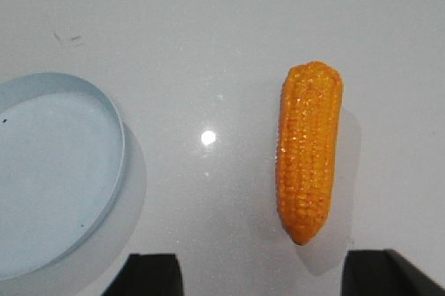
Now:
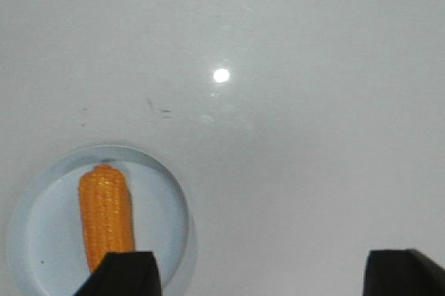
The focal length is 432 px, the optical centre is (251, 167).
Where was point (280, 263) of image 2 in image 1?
[242, 141]
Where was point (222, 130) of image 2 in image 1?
[142, 36]
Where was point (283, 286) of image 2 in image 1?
[253, 163]
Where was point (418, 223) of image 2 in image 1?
[390, 47]
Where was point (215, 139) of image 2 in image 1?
[136, 47]
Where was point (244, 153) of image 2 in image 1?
[172, 48]
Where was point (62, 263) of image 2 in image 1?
out of view
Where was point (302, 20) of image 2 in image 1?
out of view
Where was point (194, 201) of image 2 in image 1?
[127, 112]
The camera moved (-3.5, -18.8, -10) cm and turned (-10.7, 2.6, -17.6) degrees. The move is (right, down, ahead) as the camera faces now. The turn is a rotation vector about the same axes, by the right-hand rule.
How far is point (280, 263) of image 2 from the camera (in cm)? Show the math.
In image 1: (242, 141)
Lens distortion: small
With the camera's turn undone = (242, 141) rotated by (10.7, -2.6, 17.6) degrees = (243, 55)
Shift in y = 55 − 263 = -208 px
Pixels from centre = 55 − 167 = -112 px
Depth = (focal length × move down − pixels from centre × move ahead) ÷ shift = (432 × (-18.8) − (-112) × (-10)) ÷ (-208) = (-8121.6 − 1120) ÷ (-208) = -9241.6 ÷ (-208) = 44.4 cm
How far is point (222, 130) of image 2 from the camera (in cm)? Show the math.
In image 1: (142, 36)
Lens distortion: small
With the camera's turn undone = (142, 36) rotated by (10.7, -2.6, 17.6) degrees = (173, -93)
Shift in y = -93 − 130 = -223 px
Pixels from centre = -93 − 167 = -260 px
Depth = (focal length × move down − pixels from centre × move ahead) ÷ shift = (432 × (-18.8) − (-260) × (-10)) ÷ (-223) = (-8121.6 − 2600) ÷ (-223) = -10721.6 ÷ (-223) = 48.1 cm
